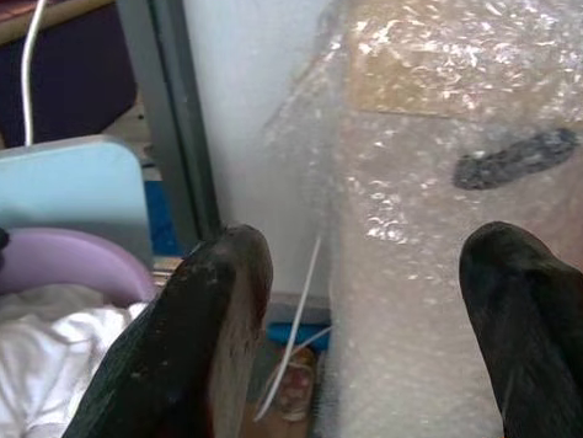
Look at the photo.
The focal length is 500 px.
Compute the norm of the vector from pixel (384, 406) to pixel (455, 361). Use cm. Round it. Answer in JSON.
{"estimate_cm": 7}

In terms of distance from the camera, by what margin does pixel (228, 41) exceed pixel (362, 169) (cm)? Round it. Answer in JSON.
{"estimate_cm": 56}

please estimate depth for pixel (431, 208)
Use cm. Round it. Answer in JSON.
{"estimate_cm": 25}

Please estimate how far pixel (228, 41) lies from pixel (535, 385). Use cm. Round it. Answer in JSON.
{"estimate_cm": 82}

